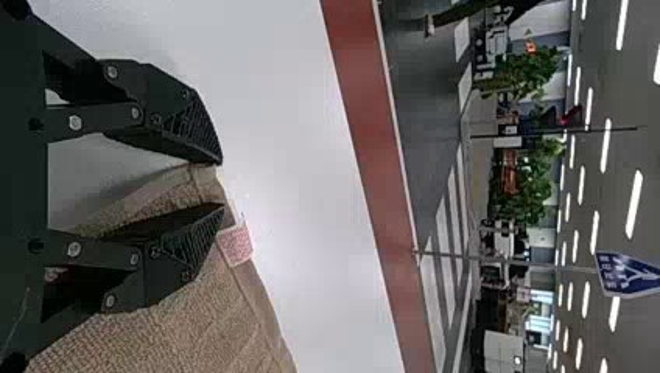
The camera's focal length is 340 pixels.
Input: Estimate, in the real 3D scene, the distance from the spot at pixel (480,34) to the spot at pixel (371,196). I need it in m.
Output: Roughly 7.894 meters
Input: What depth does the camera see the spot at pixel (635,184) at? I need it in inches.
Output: Roughly 207.4 inches
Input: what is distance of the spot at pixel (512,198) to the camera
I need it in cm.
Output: Roughly 965.9 centimeters
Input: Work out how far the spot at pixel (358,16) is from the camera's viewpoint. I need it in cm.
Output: Roughly 237.5 centimeters
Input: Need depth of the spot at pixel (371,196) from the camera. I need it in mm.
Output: Roughly 2650 millimeters
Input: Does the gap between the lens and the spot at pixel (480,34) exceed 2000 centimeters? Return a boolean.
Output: False
